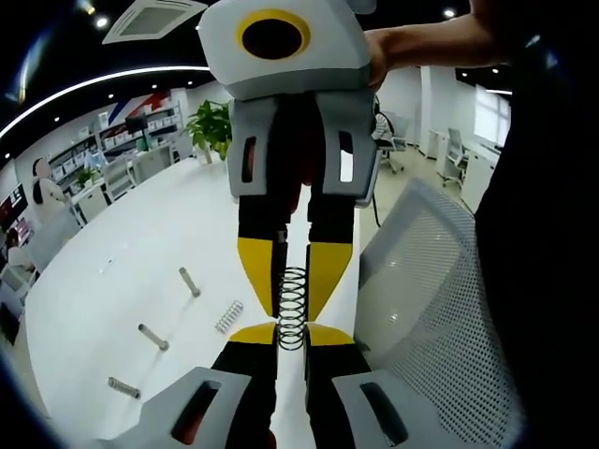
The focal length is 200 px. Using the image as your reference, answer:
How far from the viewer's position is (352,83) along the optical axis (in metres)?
0.08

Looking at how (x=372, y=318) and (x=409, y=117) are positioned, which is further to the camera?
(x=409, y=117)

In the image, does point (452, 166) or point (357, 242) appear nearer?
point (357, 242)

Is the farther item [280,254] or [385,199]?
[385,199]

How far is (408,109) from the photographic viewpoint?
12.346ft

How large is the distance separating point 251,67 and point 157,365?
327 mm

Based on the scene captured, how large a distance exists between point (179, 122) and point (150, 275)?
702.7 cm

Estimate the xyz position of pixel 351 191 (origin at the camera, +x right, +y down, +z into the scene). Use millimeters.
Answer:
(26, -20, 89)

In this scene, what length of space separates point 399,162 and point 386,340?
3.86 m

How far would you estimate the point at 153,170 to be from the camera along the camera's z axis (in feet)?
4.69

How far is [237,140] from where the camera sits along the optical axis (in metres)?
0.10

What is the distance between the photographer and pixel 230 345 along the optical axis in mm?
73

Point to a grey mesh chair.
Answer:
(440, 310)

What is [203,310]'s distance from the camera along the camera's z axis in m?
0.26

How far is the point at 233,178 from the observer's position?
101mm

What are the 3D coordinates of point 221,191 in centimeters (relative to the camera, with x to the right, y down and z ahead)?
(-24.5, -13.9, 61.6)

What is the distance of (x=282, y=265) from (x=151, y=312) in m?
0.30

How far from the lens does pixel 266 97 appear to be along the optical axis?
0.09m
